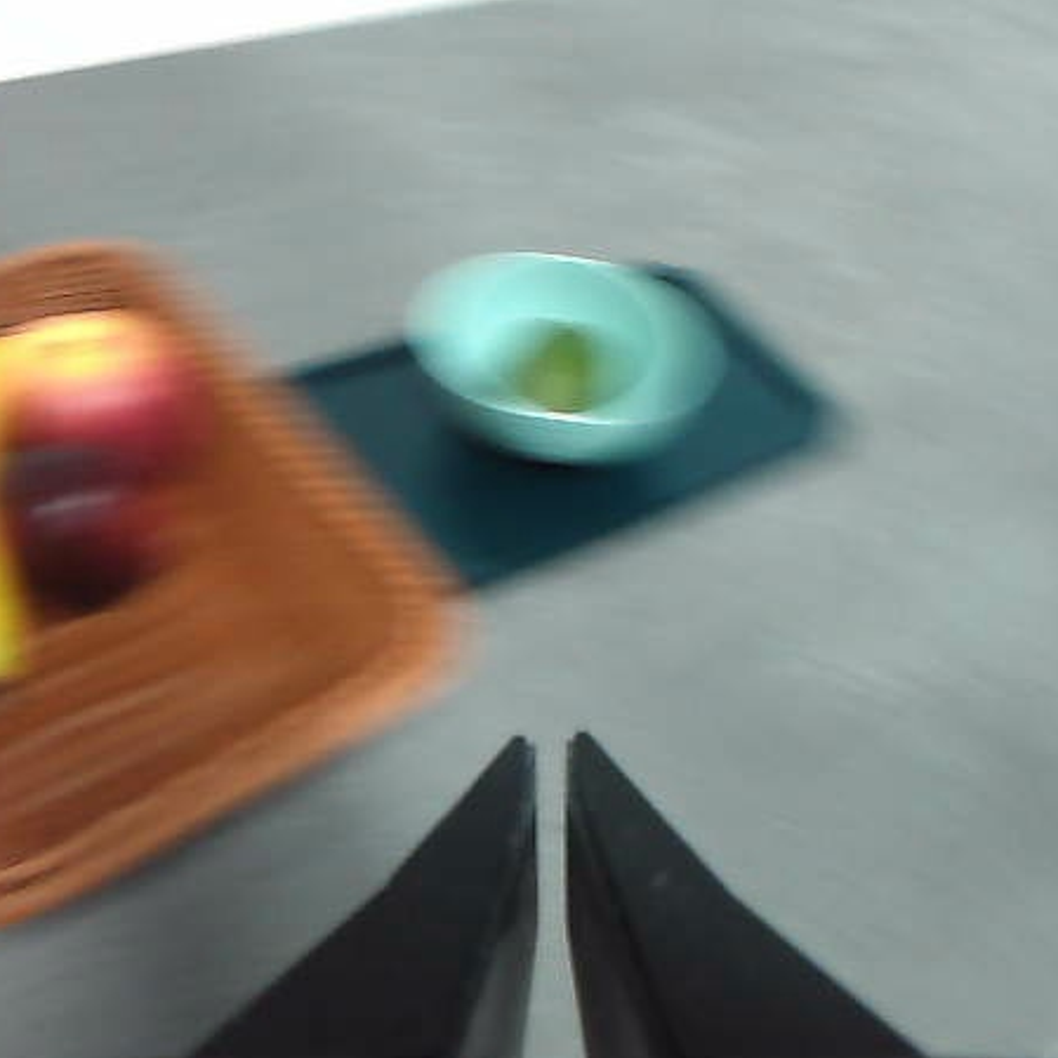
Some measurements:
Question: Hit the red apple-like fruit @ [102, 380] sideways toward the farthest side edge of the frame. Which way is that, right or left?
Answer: right

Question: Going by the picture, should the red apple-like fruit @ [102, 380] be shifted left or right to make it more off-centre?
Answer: left

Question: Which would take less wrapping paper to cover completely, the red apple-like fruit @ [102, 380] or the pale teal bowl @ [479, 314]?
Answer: the red apple-like fruit

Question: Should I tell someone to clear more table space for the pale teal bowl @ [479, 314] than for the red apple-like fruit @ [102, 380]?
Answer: yes

